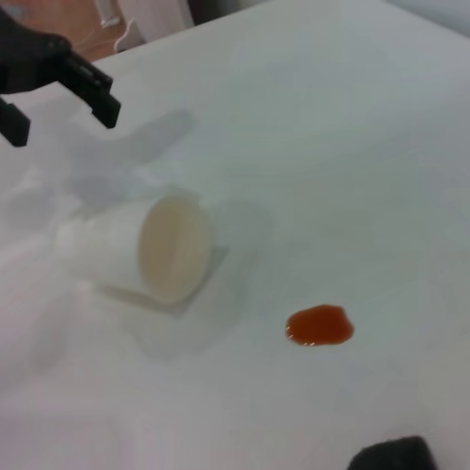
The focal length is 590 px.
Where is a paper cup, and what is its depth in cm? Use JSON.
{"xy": [111, 252], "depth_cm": 38.0}
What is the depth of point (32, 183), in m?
0.551
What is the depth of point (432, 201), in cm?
44.6
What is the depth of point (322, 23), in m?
0.740
